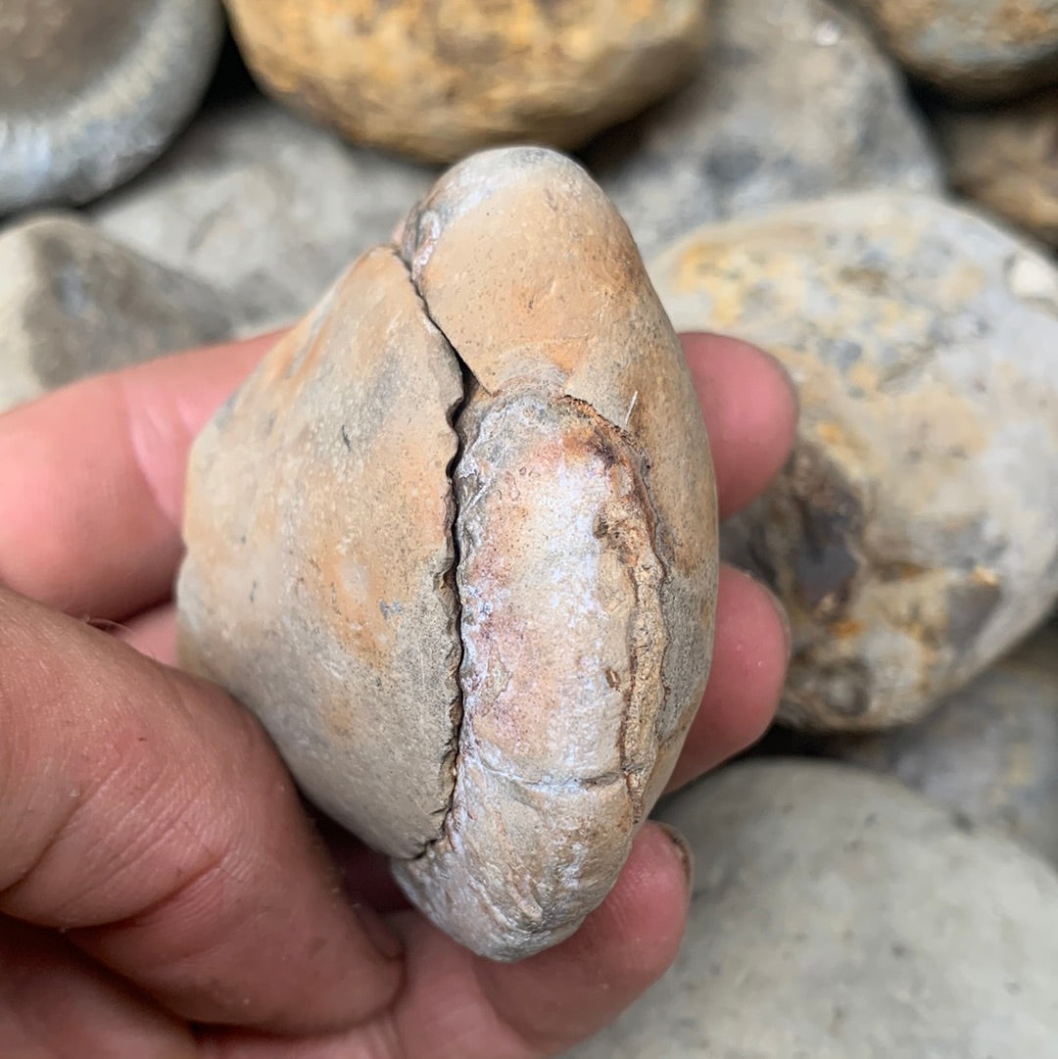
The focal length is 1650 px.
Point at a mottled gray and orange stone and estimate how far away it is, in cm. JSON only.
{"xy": [471, 549], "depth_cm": 16.0}
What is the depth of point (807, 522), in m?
0.226
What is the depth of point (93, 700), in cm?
17.3
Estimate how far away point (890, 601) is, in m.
0.232
